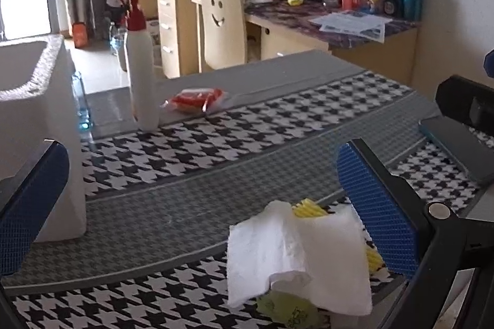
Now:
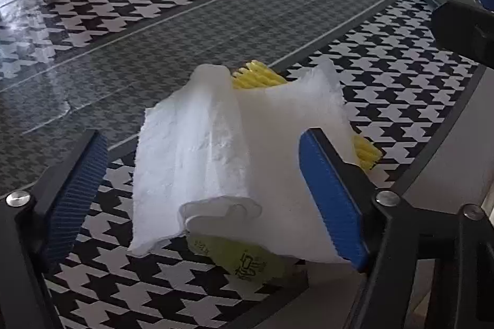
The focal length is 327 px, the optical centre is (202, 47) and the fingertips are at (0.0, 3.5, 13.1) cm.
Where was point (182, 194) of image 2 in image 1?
[268, 270]
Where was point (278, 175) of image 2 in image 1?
[318, 265]
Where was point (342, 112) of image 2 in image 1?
[361, 234]
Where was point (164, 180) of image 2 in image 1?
[251, 267]
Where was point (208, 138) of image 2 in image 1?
[282, 243]
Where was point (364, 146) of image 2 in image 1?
[374, 255]
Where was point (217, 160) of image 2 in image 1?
[289, 255]
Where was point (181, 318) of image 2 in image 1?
out of view
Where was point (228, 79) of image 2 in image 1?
[290, 211]
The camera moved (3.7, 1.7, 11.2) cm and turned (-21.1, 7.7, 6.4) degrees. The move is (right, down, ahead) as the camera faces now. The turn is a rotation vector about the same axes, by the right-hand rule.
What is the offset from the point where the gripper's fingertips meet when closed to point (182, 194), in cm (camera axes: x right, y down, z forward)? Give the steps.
Match in image 1: (268, 270)
Lens distortion: too large to triangulate
Estimated depth: about 11.2 cm
Right of the camera: about -0.7 cm
Down from the camera: about 5.4 cm
From the fingertips = (right, down, depth) - fingertips = (-0.7, 5.4, 11.2) - (0.0, 3.5, 13.1) = (-0.7, 1.9, -1.9) cm
Is that point where the fingertips would close? maybe
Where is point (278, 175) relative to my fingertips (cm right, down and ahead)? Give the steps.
Match in image 1: (318, 265)
Lens distortion: too large to triangulate
Estimated depth: about 13.5 cm
Right of the camera: about 3.4 cm
Down from the camera: about 5.7 cm
From the fingertips = (right, down, depth) - fingertips = (3.4, 5.7, 13.5) - (0.0, 3.5, 13.1) = (3.4, 2.2, 0.4) cm
Is that point where the fingertips would close? no
